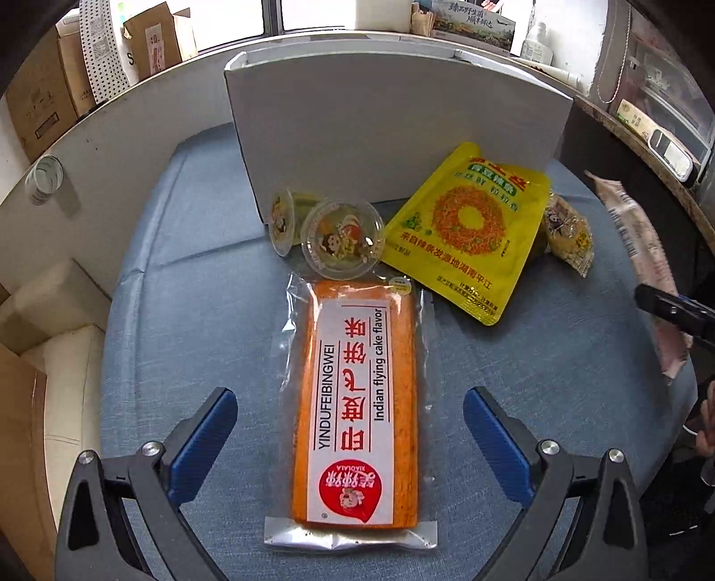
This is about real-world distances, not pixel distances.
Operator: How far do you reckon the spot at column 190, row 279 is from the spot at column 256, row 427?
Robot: 11.4 cm.
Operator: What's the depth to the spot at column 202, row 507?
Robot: 9.7 cm.
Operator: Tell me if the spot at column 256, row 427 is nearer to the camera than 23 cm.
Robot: Yes.
